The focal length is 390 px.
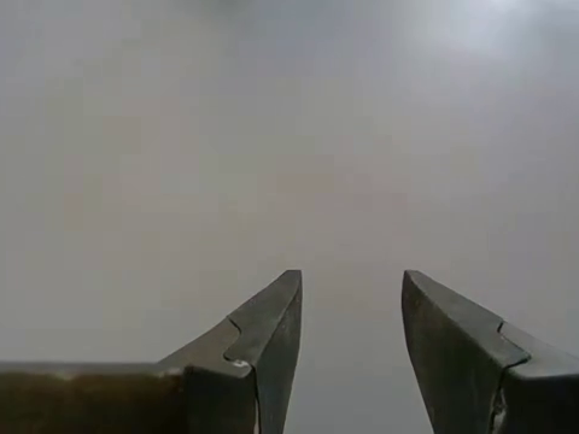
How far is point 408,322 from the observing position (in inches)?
3.74

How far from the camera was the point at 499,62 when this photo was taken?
0.266 m

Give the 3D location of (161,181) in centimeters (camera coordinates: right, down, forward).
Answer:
(-6.4, -1.8, 20.1)

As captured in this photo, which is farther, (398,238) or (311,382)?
(398,238)

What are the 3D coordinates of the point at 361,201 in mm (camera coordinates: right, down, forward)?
(39, -8, 211)

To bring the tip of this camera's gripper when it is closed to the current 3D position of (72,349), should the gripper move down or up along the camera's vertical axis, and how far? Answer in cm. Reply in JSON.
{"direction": "down", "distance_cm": 3.5}

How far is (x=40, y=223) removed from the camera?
0.187 m

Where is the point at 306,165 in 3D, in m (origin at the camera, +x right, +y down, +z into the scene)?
(0.010, -0.028, 0.215)

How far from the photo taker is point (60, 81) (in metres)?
0.216

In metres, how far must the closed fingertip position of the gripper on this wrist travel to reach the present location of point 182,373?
0.078

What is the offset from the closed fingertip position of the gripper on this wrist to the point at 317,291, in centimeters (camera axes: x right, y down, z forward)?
(-0.4, 1.6, 8.2)

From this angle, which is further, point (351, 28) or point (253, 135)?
point (351, 28)

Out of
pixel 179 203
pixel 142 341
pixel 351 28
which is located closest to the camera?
pixel 142 341

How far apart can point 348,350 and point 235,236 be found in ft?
0.252

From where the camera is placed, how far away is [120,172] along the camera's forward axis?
200 millimetres

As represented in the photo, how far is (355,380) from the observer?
0.177 meters

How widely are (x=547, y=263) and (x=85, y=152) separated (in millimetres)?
256

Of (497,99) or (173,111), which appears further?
(497,99)

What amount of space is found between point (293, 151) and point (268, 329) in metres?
0.158

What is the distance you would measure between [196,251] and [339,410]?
0.099 metres

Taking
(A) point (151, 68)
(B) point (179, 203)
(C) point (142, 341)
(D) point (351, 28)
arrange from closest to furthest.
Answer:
(C) point (142, 341) → (B) point (179, 203) → (A) point (151, 68) → (D) point (351, 28)

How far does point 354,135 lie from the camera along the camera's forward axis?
22.6 centimetres

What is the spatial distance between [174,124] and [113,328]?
0.107 metres

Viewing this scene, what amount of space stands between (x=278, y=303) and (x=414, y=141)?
0.179m

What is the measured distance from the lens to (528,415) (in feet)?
0.162

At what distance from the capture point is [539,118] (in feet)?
0.822

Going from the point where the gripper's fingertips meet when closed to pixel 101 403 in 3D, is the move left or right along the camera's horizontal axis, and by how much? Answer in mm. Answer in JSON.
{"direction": "left", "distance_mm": 36}
